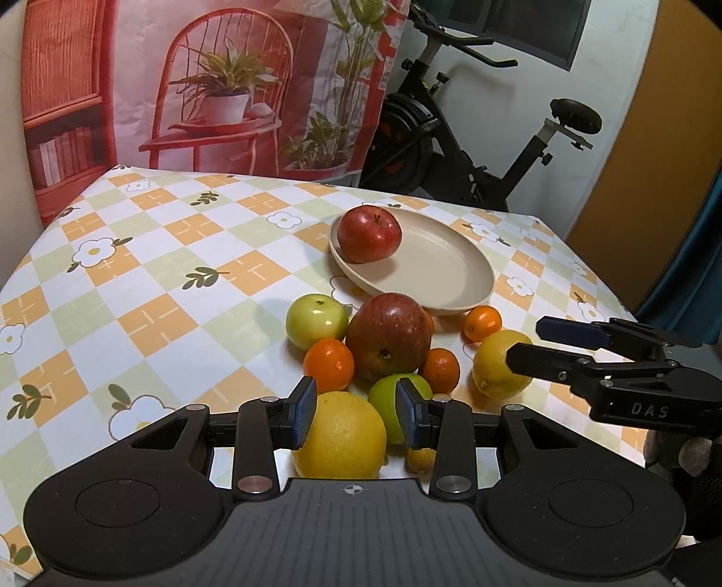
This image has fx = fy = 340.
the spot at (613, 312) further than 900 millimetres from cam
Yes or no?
No.
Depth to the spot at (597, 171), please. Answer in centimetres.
About 111 centimetres.
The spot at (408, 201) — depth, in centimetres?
About 55 centimetres.
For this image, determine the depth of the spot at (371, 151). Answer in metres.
About 1.44 metres.
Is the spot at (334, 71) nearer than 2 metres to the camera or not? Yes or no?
Yes.
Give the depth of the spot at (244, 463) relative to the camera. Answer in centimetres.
About 7 centimetres.
